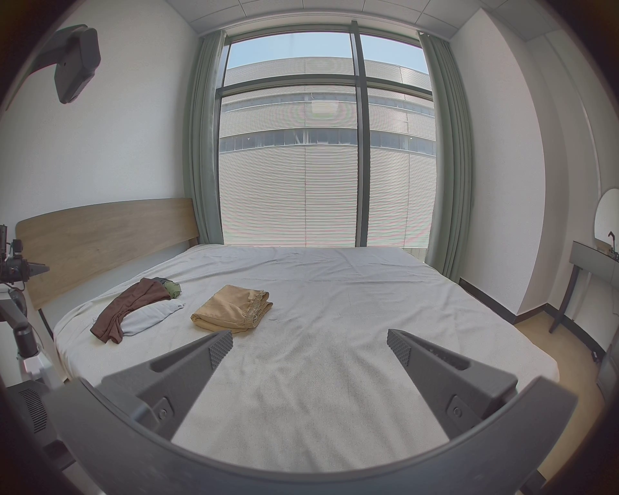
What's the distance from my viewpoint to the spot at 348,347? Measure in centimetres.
41.1 centimetres
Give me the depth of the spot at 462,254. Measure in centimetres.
128.5 centimetres
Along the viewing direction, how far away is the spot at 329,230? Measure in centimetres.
157.7 centimetres
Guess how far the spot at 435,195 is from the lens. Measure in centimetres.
132.4 centimetres
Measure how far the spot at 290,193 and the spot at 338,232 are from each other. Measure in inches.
23.1 inches
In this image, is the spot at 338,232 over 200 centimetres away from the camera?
No
